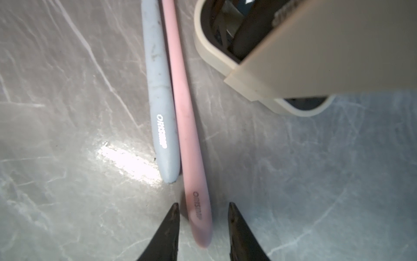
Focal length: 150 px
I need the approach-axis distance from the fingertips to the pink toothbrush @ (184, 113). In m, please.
0.019
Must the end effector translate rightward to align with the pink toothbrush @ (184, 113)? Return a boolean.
False
